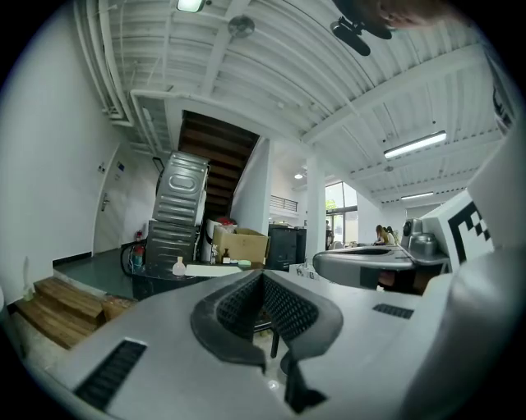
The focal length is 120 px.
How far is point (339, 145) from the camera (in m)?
2.016
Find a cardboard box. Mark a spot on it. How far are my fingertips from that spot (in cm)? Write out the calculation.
Where the fingertips would meet: pixel (271, 267), depth ≈ 11.0 cm
Cardboard box: pixel (245, 244), depth ≈ 122.3 cm
Forward = object depth − fingertip depth = 122.3 − 11.0 = 111.3 cm
Right of the fingertips ≈ -18.7 cm
Down from the fingertips ≈ 28.9 cm
Straight-line distance = √(forward² + right² + down²) = √(111.3² + (-18.7)² + 28.9²) = 116.5 cm
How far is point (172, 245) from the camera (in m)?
1.114
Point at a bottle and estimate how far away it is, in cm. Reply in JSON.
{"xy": [177, 270], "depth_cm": 60.2}
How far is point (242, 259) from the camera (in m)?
1.205
